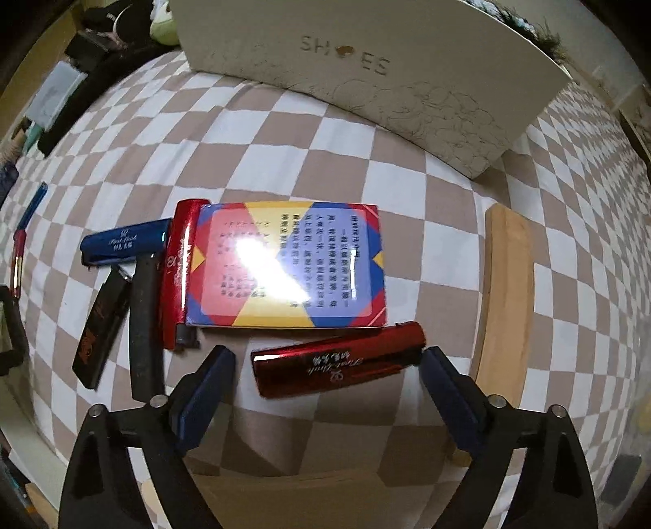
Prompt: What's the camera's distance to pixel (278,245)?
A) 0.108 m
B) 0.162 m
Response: A

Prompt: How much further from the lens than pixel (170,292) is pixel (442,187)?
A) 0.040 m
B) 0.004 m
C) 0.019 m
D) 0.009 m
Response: A

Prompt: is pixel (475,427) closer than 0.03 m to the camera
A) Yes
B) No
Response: B

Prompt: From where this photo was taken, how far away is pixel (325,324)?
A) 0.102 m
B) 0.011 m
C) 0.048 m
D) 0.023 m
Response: A

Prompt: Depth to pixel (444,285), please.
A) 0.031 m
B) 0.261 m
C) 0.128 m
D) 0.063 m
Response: C

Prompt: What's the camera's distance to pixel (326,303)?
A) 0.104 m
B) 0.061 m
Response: A

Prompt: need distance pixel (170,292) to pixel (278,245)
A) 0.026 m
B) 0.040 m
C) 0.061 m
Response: C

